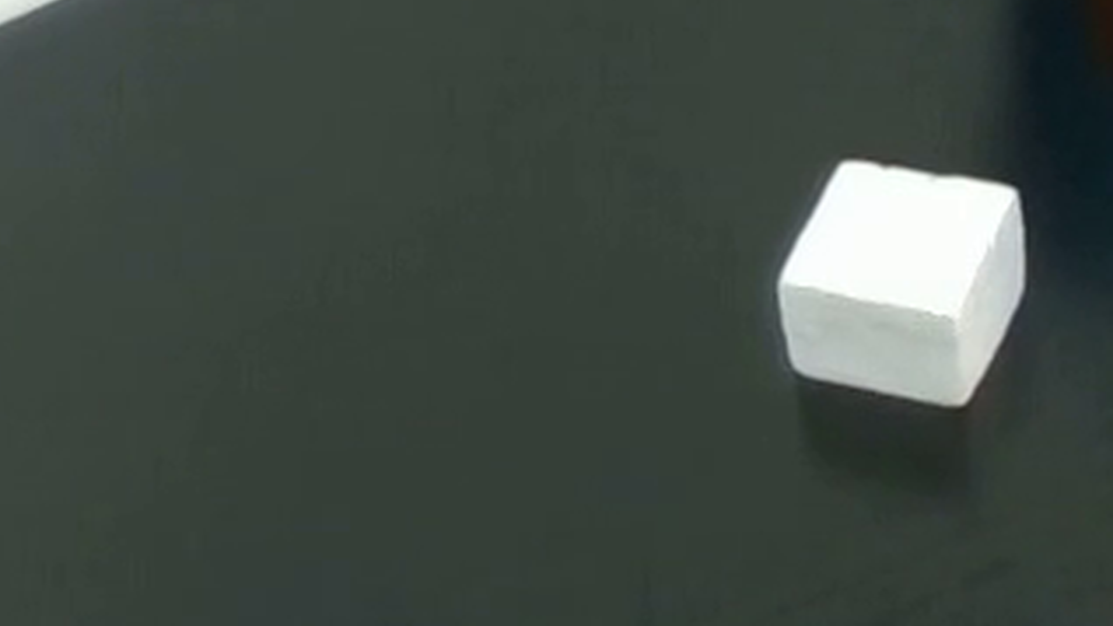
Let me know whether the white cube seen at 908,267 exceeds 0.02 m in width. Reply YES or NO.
YES
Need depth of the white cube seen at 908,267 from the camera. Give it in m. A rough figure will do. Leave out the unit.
0.40
